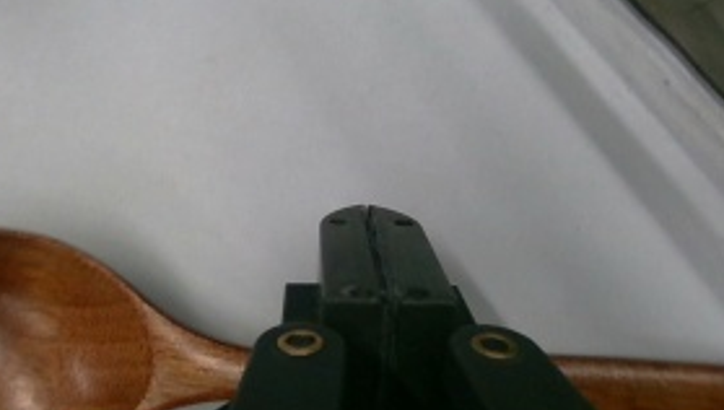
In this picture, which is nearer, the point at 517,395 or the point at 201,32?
the point at 517,395

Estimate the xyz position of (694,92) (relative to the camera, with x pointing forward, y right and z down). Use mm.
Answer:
(132, 73, -25)

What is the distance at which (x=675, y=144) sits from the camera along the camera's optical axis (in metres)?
0.128

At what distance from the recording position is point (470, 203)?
0.399ft

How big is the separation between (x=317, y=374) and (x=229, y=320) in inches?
2.14

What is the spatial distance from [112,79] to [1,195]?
3.7 centimetres

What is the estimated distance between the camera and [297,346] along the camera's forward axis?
67 mm

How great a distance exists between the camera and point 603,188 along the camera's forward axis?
0.124 m

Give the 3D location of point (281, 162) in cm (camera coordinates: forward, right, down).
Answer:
(12.4, -1.8, -0.9)

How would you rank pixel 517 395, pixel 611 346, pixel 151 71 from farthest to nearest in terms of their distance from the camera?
pixel 151 71
pixel 611 346
pixel 517 395

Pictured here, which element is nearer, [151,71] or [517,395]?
[517,395]

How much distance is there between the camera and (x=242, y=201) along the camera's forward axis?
121mm

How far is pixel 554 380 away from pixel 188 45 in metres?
0.112

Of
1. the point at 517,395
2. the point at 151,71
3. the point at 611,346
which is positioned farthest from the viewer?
the point at 151,71

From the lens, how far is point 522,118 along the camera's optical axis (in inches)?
5.09

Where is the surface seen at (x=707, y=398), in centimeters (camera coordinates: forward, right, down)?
(8.7, 5.0, 2.8)

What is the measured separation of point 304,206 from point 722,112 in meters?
0.093

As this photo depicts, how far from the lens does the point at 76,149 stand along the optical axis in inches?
4.89

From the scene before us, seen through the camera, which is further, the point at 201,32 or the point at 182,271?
the point at 201,32

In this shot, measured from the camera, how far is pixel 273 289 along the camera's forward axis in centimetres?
11.4

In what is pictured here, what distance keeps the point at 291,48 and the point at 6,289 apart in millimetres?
83

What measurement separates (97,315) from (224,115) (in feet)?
0.194

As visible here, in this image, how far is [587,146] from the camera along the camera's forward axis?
0.127m
